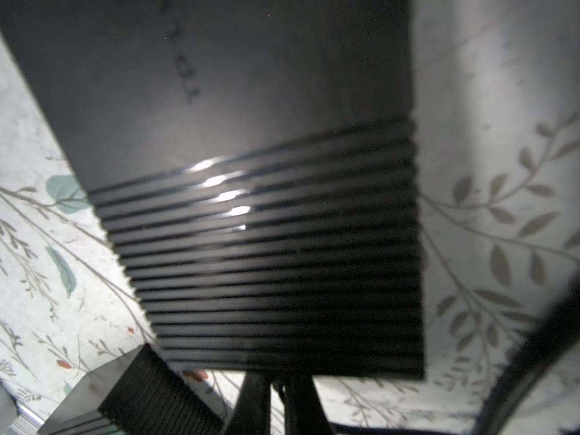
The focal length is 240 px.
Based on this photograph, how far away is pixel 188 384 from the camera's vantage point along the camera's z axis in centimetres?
12.3

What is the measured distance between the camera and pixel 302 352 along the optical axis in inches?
2.66

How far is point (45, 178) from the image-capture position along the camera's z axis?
85mm

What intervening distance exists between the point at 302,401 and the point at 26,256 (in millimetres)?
133

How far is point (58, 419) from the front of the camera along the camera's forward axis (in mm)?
110

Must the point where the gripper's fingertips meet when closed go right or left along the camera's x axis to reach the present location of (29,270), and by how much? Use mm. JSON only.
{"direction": "left", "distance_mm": 117}

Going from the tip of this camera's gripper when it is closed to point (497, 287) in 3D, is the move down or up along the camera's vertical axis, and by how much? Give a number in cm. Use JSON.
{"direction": "up", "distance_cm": 3.0}

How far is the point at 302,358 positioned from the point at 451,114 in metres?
0.068

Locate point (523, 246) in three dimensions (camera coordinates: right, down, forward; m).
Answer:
(0.059, 0.007, 0.065)

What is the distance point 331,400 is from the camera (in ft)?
0.346

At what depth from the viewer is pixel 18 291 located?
0.392 ft

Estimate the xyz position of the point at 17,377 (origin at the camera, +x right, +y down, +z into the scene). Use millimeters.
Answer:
(-190, 105, 163)

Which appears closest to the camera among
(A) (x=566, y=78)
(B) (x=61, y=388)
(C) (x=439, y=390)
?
(A) (x=566, y=78)

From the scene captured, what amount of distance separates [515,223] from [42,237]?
0.165 meters

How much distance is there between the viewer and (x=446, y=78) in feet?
0.175

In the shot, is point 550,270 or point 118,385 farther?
point 118,385

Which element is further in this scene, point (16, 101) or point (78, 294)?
point (78, 294)

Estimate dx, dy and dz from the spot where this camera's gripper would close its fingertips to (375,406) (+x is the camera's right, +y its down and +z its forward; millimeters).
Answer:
(40, 23, 6)

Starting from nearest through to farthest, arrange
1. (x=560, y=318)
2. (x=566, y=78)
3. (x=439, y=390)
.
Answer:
(x=566, y=78)
(x=560, y=318)
(x=439, y=390)

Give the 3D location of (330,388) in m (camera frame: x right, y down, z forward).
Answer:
(0.016, 0.066, 0.103)

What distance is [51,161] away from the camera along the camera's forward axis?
81mm

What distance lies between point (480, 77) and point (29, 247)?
168mm

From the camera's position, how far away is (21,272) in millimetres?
112

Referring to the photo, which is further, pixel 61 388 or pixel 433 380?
pixel 61 388

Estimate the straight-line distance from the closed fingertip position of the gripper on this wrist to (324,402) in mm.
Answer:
35

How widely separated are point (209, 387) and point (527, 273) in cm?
13.1
